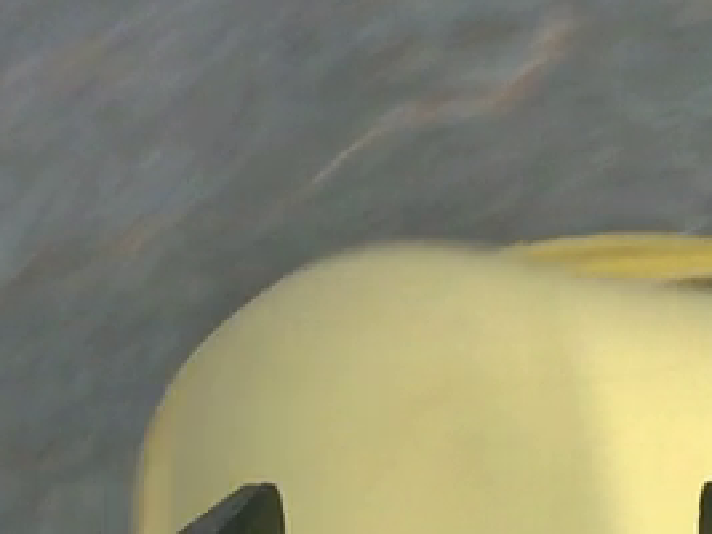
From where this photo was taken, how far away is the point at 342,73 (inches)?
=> 22.3 in.
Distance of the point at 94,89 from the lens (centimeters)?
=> 55.1 cm.
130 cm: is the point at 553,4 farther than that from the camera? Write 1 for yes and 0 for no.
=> 0
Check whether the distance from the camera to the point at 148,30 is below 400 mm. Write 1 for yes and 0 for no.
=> 0
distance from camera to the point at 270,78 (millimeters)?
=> 562 mm.
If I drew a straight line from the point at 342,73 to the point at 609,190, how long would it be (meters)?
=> 0.155 m.
